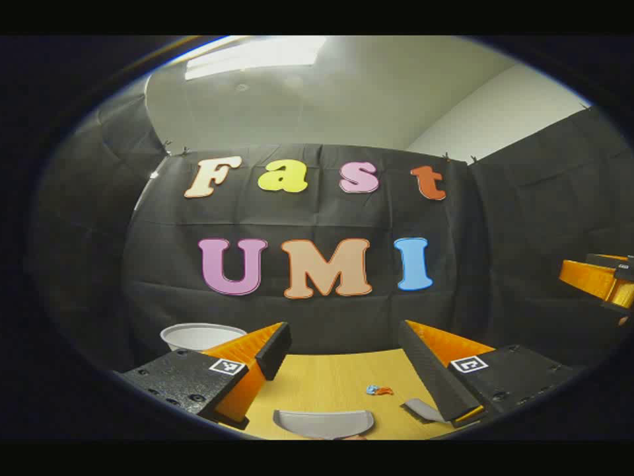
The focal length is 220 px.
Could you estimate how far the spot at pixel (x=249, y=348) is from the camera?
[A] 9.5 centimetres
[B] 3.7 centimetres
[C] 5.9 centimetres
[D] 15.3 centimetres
[A]
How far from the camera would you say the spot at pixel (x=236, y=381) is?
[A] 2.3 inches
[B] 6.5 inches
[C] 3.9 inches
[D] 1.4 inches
[A]
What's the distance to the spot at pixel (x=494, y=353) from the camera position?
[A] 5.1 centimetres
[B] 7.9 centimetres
[A]
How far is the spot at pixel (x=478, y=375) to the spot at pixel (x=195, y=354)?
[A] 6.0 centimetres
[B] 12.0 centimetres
[B]
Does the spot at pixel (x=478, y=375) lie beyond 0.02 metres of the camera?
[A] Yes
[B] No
[A]
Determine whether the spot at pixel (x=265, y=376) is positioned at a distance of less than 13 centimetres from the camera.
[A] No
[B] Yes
[B]
